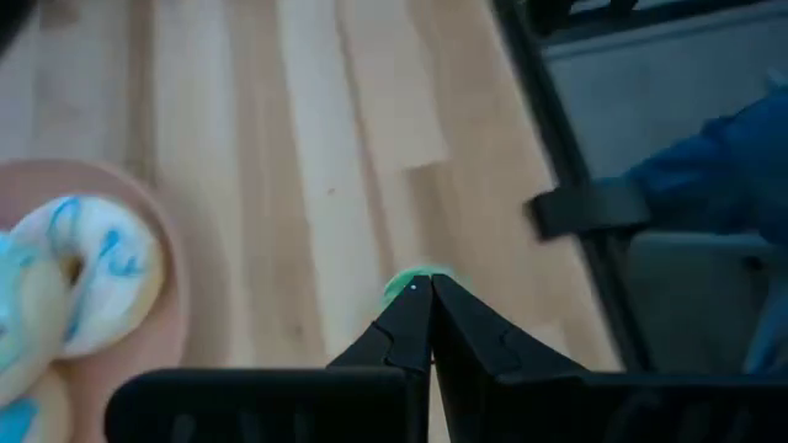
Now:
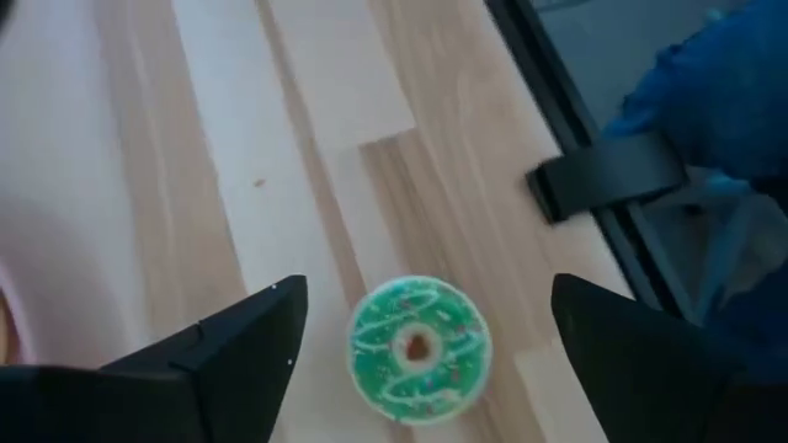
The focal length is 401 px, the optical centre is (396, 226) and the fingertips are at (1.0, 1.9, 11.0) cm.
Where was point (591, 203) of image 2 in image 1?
[578, 227]
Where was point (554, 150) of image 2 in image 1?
[549, 186]
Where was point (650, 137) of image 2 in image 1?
[631, 184]
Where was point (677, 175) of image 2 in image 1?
[648, 216]
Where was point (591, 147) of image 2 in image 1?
[581, 185]
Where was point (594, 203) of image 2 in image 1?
[580, 227]
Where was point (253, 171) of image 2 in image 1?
[327, 182]
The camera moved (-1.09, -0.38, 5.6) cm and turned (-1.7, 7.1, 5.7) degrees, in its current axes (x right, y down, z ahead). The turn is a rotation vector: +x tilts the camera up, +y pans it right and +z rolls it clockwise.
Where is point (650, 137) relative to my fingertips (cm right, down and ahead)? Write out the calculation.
Same point in image 1: (631, 184)
Lens distortion: small
Corrected for the turn = (631, 184) rotated by (1.7, -7.1, -5.7) degrees = (564, 155)
Shift in x = 564 - 650 = -86 px
Pixels from centre = 564 - 396 = 168 px
Depth = (focal length * move right - pixels from centre * move ahead) / shift = (401 * (-1.09) - 168 * 5.6) / (-86) = (-437.09 - 940.8) / (-86) = -1377.89 / (-86) = 16.0 cm
Right of the camera ≈ 10.3 cm
Down from the camera ≈ -3.6 cm
Offset = (right, down, depth) - fingertips = (10.3, -3.6, 16.0) - (1.0, 1.9, 11.0) = (9.3, -5.5, 5.0) cm
Would the fingertips close on that exact spot? no
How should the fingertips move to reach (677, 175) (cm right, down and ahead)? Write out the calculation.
Same point in image 1: (648, 216)
Lens distortion: small
Corrected for the turn = (648, 216) rotated by (1.7, -7.1, -5.7) degrees = (581, 184)
Shift in x = 581 - 677 = -96 px
Pixels from centre = 581 - 396 = 185 px
Depth = (focal length * move right - pixels from centre * move ahead) / shift = (401 * (-1.09) - 185 * 5.6) / (-96) = (-437.09 - 1036) / (-96) = -1473.09 / (-96) = 15.3 cm
Right of the camera = (x - centre x) * depth / focal length = (677 - 396) * 15.3 / 401 = 10.7 cm
Down from the camera = (y - centre y) * depth / focal length = (175 - 226) * 15.3 / 401 = -1.9 cm
Offset = (right, down, depth) - fingertips = (10.7, -1.9, 15.3) - (1.0, 1.9, 11.0) = (9.7, -3.8, 4.3) cm
Would the fingertips close on that exact spot? no
